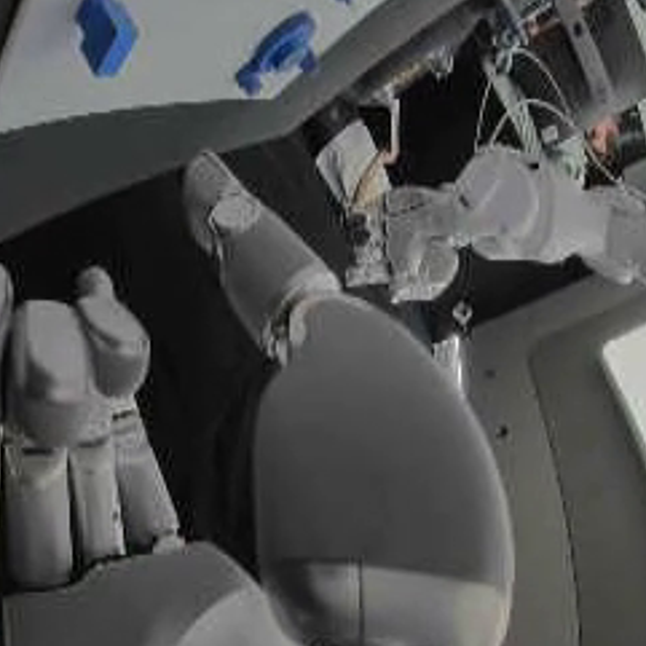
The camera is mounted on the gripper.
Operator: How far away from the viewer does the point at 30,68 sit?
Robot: 10 cm
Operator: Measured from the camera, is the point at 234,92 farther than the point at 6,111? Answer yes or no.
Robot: yes
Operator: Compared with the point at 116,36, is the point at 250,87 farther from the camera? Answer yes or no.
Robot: yes
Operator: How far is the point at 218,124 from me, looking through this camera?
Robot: 42 cm
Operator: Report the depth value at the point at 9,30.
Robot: 8 cm
